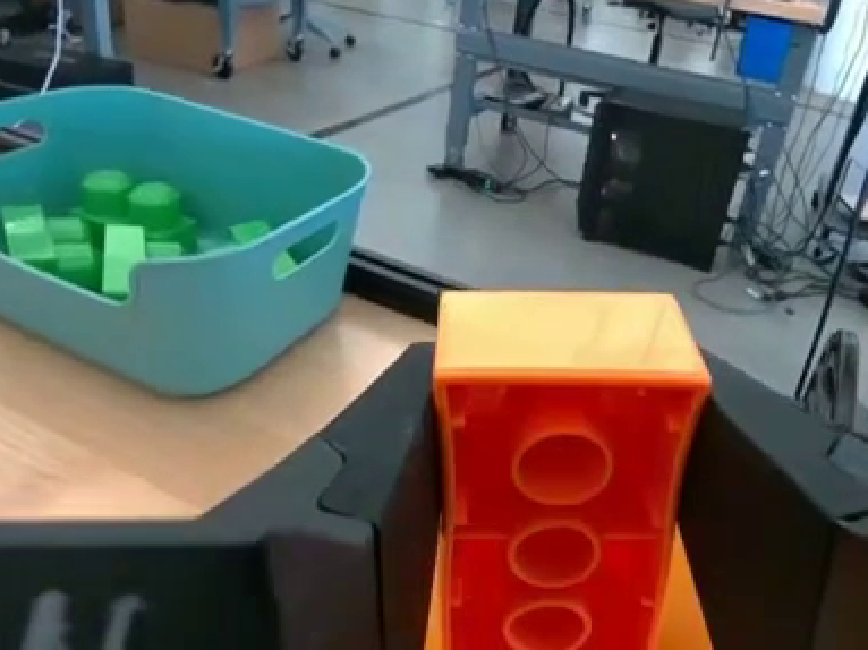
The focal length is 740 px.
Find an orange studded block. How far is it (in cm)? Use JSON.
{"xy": [572, 379], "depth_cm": 8.2}
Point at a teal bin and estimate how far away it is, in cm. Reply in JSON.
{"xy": [209, 320], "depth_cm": 28.8}
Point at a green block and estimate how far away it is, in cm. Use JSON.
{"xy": [128, 243], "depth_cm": 35.2}
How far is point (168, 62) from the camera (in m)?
3.482
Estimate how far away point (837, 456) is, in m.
0.069
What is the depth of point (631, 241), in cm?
238.7
